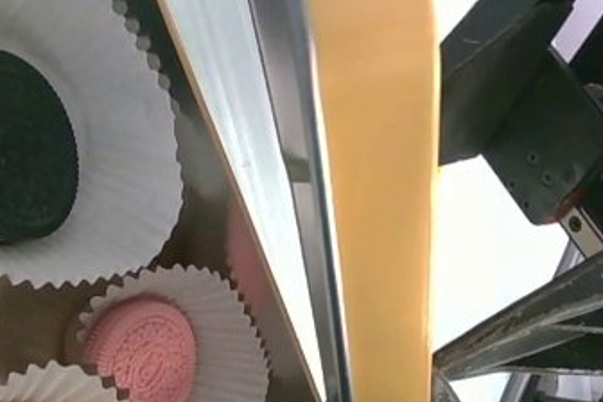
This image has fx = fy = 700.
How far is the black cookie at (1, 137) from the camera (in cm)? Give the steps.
Physical size ≈ 4.6 cm
Edge pixels: (1, 51), (1, 243)
Size in pixels = 243 − 51 = 192 px
Distance = focal length × physical size / size in pixels = 700 × 4.6 / 192 = 16.8 cm
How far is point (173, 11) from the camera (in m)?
0.243
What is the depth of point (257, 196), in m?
0.294
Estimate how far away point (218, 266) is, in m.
0.231
